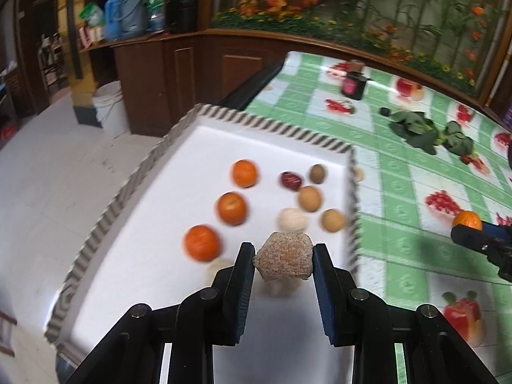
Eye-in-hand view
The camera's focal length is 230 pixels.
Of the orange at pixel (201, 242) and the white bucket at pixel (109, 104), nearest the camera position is the orange.
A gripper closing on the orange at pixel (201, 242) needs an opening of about 33 mm.
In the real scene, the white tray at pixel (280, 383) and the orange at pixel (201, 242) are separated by 131 mm, point to point.
